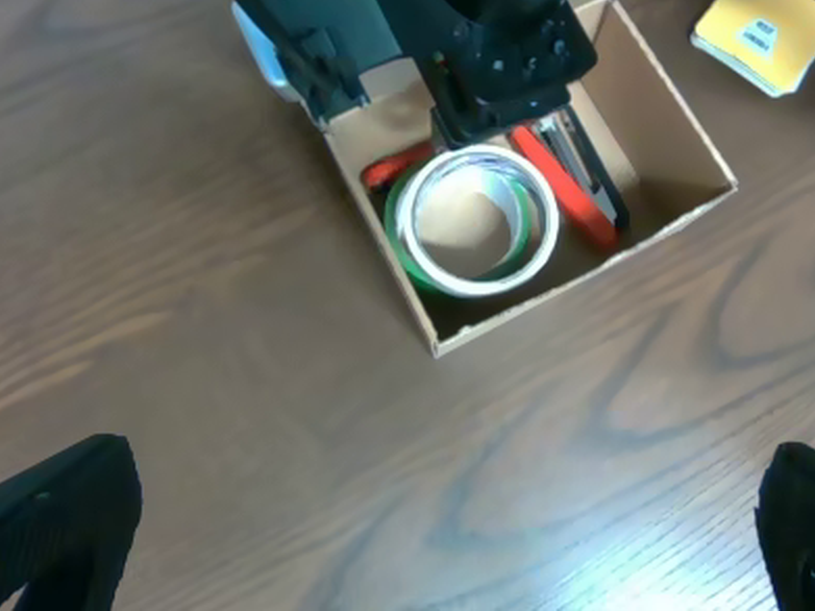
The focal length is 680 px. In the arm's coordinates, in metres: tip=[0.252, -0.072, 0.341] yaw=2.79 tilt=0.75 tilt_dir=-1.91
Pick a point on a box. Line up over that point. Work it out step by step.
Box: at (663, 163)
Where the gripper would land: (442, 449)
Gap right in the image ≈ 0.138 m
Gap up in the image ≈ 0.175 m
Image right, in the arm's axes = (cos(yaw), sin(yaw)) = (cos(2.79), sin(2.79)) = (-0.939, 0.344)
Image up, in the arm's axes = (-sin(yaw), cos(yaw)) = (-0.344, -0.939)
Move = gap right * image right + gap up * image up = 0.138 * (-0.939, 0.344) + 0.175 * (-0.344, -0.939) = (-0.190, -0.117) m
Target = tip + move = (0.252, -0.072) + (-0.190, -0.117) = (0.062, -0.189) m
Distance to move = sqrt((-0.190)^2 + (-0.117)^2) = 0.223 m
Lined up to begin with (within 0.02 m)? 0.223 >= 0.02, so no
